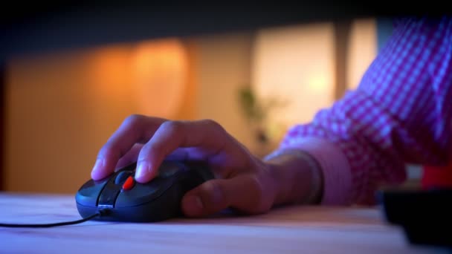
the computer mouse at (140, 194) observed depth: 453 mm
